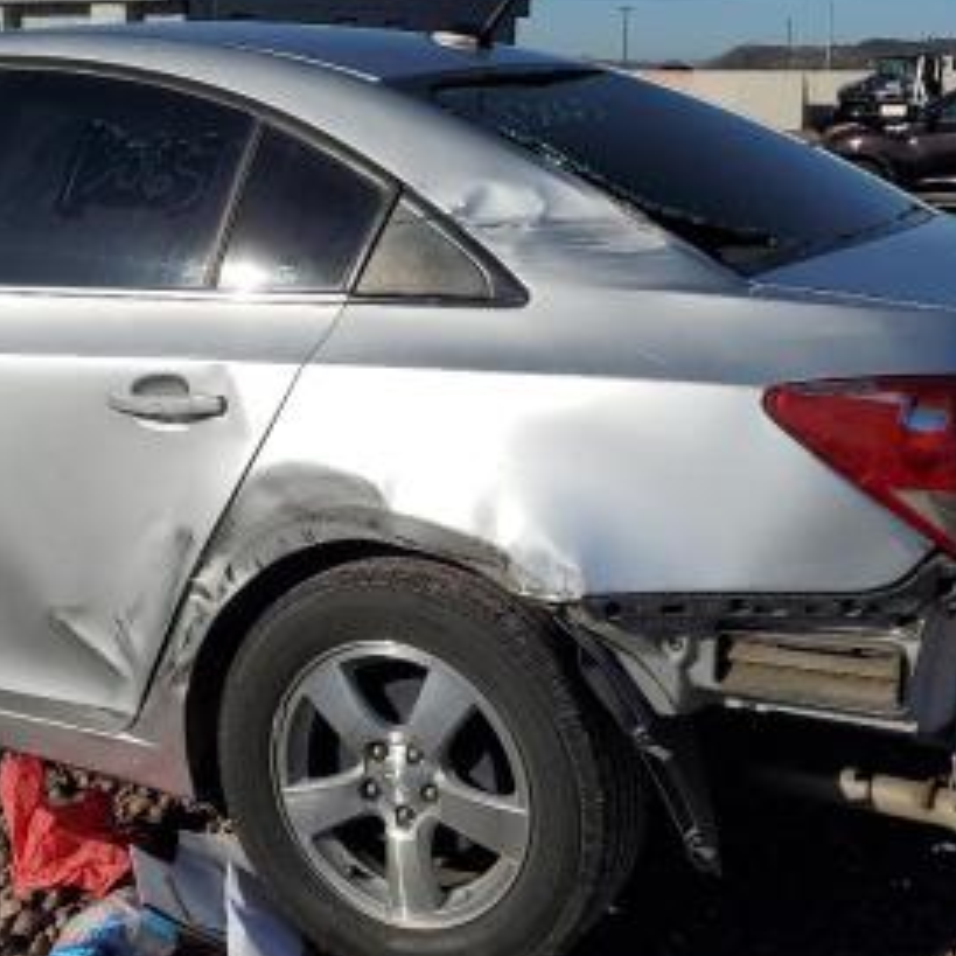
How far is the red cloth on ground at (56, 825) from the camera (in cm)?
371.5
